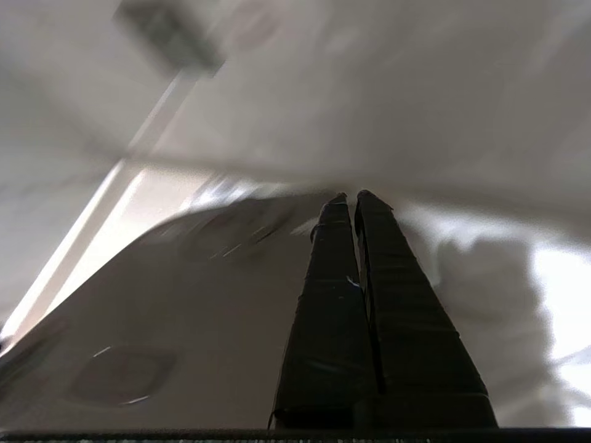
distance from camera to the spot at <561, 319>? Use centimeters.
36.6 cm.
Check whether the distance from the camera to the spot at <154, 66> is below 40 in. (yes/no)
Yes.
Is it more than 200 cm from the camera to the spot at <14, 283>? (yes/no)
No.
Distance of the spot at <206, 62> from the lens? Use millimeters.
449 mm.
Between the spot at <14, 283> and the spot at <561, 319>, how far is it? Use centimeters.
85.5 cm.
